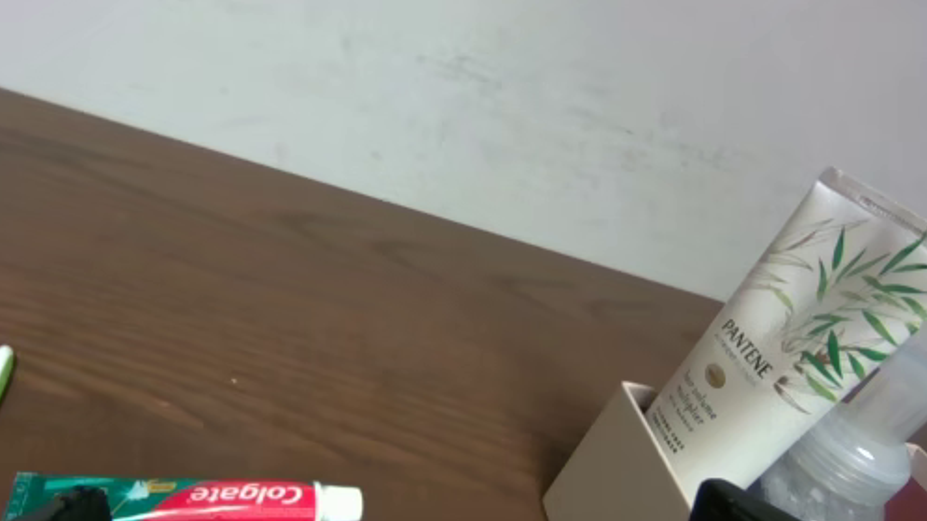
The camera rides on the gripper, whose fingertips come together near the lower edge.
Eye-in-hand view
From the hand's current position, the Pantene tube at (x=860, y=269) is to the right.
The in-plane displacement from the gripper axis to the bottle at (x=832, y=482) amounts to 17.8 centimetres right and 9.8 centimetres down.
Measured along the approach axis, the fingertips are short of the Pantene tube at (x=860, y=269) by 12.3 centimetres.
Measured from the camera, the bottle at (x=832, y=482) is 23.8 centimetres away.
